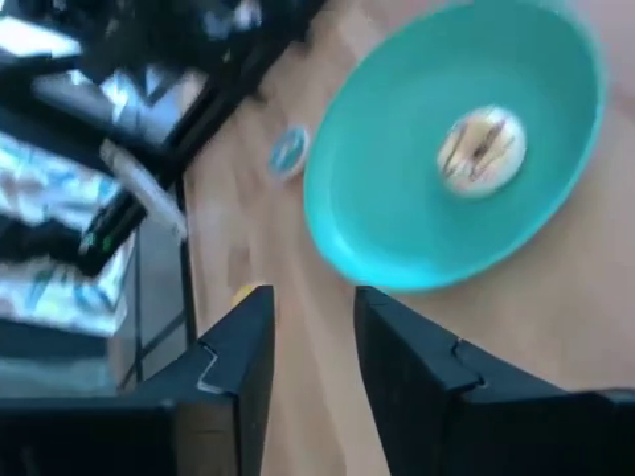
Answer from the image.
### How far is point <513, 65> from me, looking through this camera?
A) 15 cm
B) 27 cm
B

### Quick one: depth of point <376, 347>?
A) 6 cm
B) 3 cm
C) 9 cm
D) 5 cm
C

### For this image, determine the depth of point <609, 381>.
A) 19 cm
B) 9 cm
C) 4 cm
D) 40 cm
A

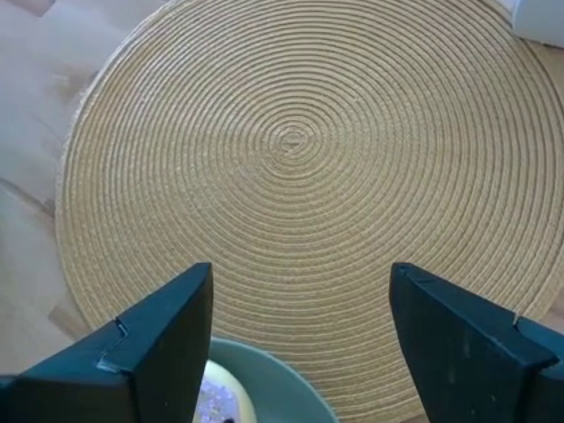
### How far is point <390, 322> from me, looking through this camera?
A) 14 cm
B) 25 cm
C) 8 cm
D) 46 cm
B

### Quick one: depth of point <70, 256>?
A) 276 cm
B) 30 cm
C) 132 cm
D) 63 cm
B

### For this image, determine the depth of point <22, 306>.
A) 29 cm
B) 19 cm
A

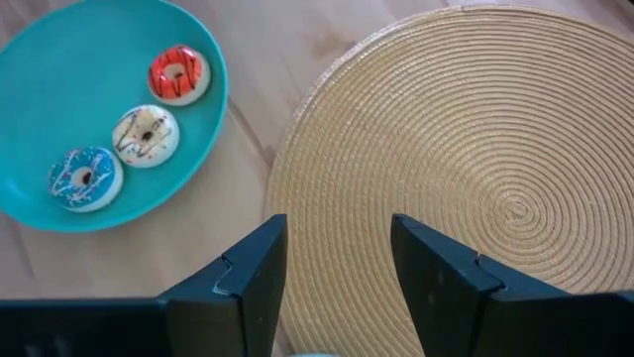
### How far is point <339, 248> from me, looking through this camera?
A) 35 cm
B) 23 cm
B

### Quick one: depth of point <159, 286>?
A) 11 cm
B) 23 cm
B

### For this image, determine the depth of point <534, 81>.
A) 55 cm
B) 249 cm
C) 117 cm
D) 26 cm
D

